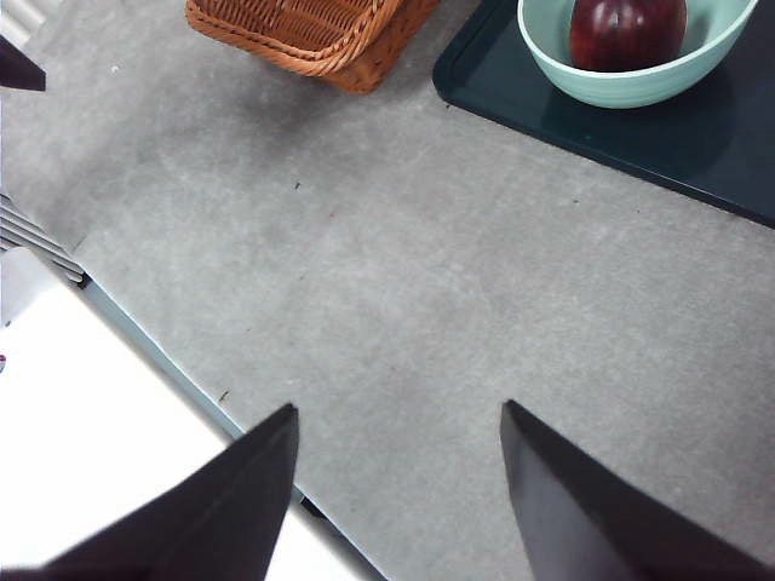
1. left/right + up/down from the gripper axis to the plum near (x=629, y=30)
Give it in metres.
0.121 m to the right and 0.094 m up.
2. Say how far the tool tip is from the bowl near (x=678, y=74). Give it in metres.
About 0.245 m.
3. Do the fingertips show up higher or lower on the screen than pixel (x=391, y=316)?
Lower.
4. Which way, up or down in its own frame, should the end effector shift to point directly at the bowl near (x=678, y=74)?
Up.
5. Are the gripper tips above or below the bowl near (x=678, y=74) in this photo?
Below.
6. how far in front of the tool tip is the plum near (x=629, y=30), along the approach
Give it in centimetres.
About 21.4 cm.
